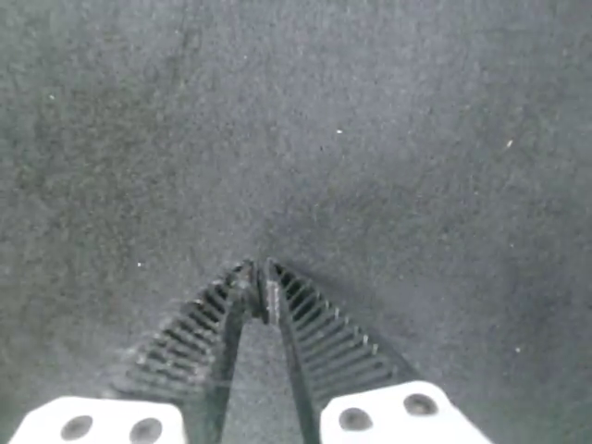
Q: Which has more distance from the camera: the point at [119, 396] or the point at [308, 215]? Tell me briefly.
A: The point at [308, 215].
Q: Distance of the point at [306, 302] from the lens? Tell me briefly.
A: Depth: 10 cm.
Q: In this picture, how far from the camera is the point at [228, 194]? Tell me briefly.
A: Maybe 12 cm.
Q: How far does the point at [437, 175] lie from the point of view of this shot? Tell me briefly.
A: Somewhere near 12 cm.
Q: What's the depth of the point at [288, 296] in this frame? Tell me briefly.
A: Around 11 cm.
Q: How far back from the lens is the point at [150, 144]? Tell me briefly.
A: 12 cm.
